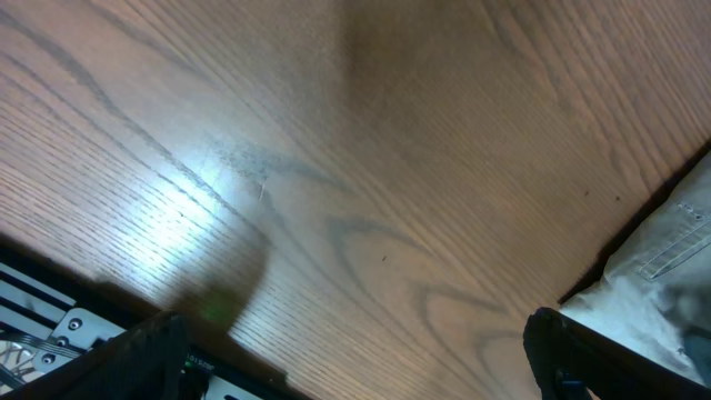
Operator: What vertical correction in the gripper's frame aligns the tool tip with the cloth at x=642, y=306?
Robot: 19.4 cm down.
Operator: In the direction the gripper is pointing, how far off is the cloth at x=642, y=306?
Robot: Approximately 22.0 cm.
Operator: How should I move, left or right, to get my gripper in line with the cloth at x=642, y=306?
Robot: Right.
